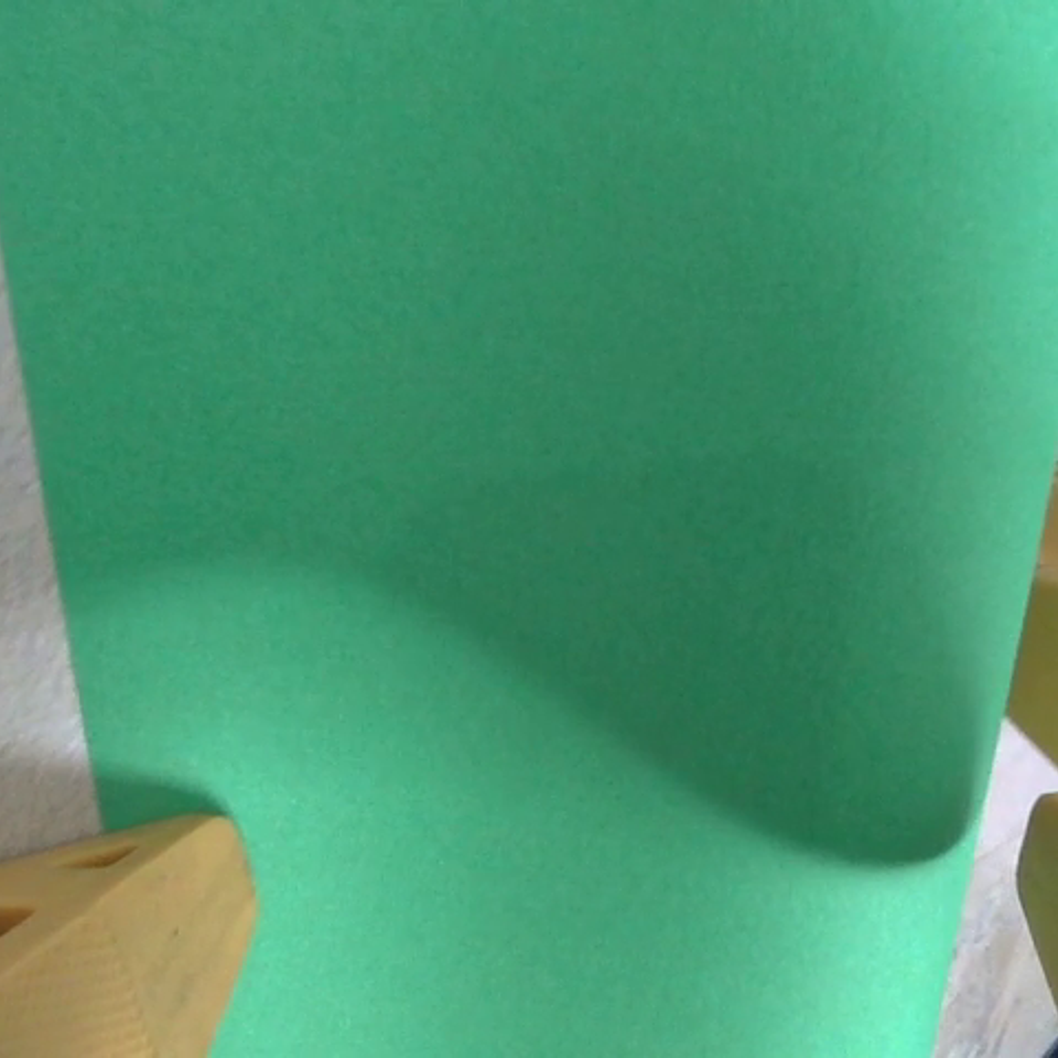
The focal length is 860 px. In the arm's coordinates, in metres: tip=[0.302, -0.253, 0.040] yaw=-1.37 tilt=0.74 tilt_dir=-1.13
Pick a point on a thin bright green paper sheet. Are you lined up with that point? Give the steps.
Thin bright green paper sheet: pixel (549, 386)
Spot straight below the gripper: (573, 804)
Gap right in the image ~ -0.001 m
Gap up in the image ~ 0.048 m
Image right, in the arm's axes = (cos(yaw), sin(yaw)) = (cos(-1.37), sin(-1.37)) = (0.199, -0.980)
Image up, in the arm's axes = (-sin(yaw), cos(yaw)) = (0.980, 0.199)
Move = gap right * image right + gap up * image up = -0.001 * (0.199, -0.980) + 0.048 * (0.980, 0.199) = (0.047, 0.011) m
Goal = tip + move = (0.302, -0.253) + (0.047, 0.011) = (0.349, -0.242) m
Distance to move = sqrt(0.047**2 + 0.011**2) = 0.048 m
Lined up (within 0.02 m)? 0.048 >= 0.02, so no
